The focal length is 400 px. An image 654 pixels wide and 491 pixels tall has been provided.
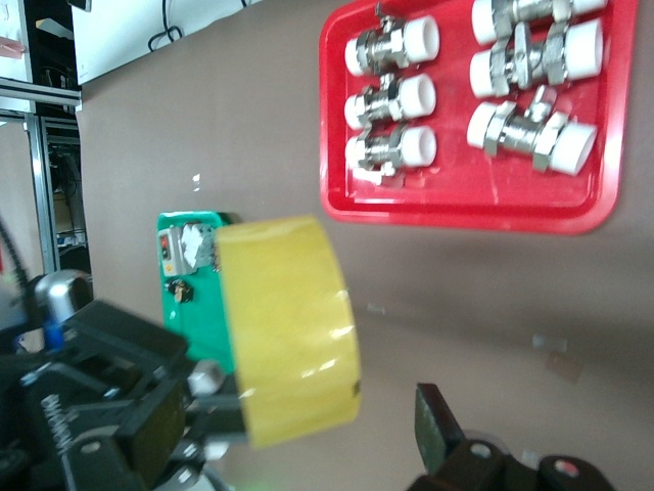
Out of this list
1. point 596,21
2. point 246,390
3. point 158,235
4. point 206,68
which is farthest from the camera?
point 158,235

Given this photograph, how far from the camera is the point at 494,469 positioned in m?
0.097

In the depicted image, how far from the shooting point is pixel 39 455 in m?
0.235

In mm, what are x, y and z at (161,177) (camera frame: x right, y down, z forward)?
(-380, -158, 893)

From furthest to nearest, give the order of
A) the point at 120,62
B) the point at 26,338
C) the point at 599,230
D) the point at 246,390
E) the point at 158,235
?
the point at 120,62, the point at 158,235, the point at 599,230, the point at 26,338, the point at 246,390

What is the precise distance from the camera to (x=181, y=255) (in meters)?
0.790

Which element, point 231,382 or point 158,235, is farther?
point 158,235

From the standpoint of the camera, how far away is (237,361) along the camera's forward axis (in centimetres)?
19.2

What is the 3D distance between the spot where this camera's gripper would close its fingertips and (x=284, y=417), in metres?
0.046

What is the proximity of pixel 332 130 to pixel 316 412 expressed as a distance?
396mm

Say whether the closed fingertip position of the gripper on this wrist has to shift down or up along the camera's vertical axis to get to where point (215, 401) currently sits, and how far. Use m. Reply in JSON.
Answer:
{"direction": "down", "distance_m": 0.034}

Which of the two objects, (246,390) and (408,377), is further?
(408,377)

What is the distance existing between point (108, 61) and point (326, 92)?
31.88 inches

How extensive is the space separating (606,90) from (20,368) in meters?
0.466

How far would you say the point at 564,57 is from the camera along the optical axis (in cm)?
31.6

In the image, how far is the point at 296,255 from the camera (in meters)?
0.218

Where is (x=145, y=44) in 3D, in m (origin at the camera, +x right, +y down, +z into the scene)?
(-0.412, -0.454, 0.878)

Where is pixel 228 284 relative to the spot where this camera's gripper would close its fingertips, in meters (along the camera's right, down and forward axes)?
(-0.042, -0.040, 0.041)

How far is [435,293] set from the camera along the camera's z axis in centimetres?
47.0

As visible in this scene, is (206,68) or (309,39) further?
(206,68)

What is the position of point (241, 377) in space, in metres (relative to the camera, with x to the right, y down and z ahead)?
(-0.043, 0.063, 0.191)

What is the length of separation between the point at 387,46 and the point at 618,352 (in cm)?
37.7

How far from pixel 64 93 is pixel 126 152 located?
15.61 inches

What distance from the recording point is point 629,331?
348 millimetres

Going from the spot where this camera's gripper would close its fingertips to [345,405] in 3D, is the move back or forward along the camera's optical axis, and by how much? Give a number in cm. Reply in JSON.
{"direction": "forward", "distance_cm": 4.4}

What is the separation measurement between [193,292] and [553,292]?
691mm

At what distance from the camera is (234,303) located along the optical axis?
7.87 inches
